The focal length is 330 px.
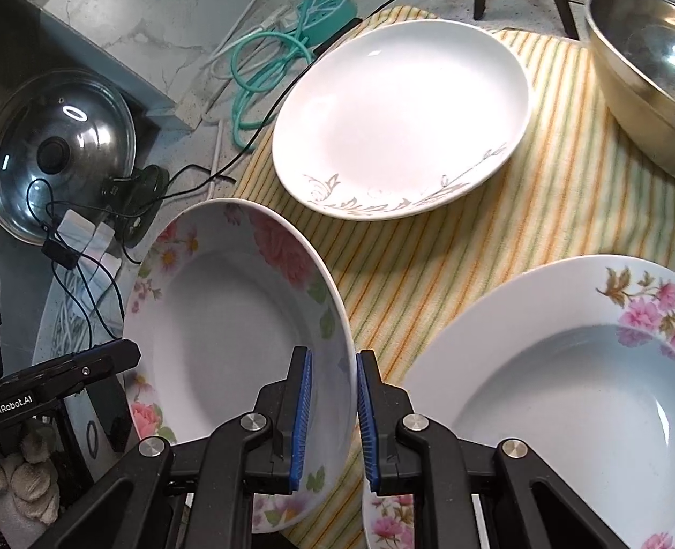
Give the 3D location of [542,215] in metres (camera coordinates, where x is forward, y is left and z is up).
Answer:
(0.143, -0.105, 0.030)

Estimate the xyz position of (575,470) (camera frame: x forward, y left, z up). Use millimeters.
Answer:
(99, -108, -88)

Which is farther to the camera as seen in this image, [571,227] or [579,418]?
[571,227]

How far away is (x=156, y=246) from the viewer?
18.2cm

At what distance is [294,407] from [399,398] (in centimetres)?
3.1

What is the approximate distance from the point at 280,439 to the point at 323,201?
141mm

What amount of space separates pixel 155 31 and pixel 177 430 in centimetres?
46.0

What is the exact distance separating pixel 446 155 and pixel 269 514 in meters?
0.207

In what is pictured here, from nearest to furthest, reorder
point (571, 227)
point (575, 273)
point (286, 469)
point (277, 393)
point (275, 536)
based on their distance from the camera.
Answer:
point (286, 469) < point (277, 393) < point (575, 273) < point (571, 227) < point (275, 536)

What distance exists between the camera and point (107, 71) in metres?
0.319

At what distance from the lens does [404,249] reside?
17.8 cm

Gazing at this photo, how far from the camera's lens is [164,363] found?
0.186 metres

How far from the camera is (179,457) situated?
0.220ft

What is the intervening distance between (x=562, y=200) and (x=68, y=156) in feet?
1.897

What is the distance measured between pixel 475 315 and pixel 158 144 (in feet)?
1.748

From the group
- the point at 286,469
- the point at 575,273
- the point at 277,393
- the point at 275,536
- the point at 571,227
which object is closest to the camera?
the point at 286,469

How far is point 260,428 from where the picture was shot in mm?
74

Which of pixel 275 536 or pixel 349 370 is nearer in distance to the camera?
pixel 349 370

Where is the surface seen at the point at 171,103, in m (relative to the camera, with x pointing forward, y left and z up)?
(0.376, 0.232, 0.242)

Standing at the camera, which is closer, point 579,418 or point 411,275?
point 579,418

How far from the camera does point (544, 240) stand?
13.9 centimetres

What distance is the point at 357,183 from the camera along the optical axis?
0.199 meters

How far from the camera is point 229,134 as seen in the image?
1.165ft
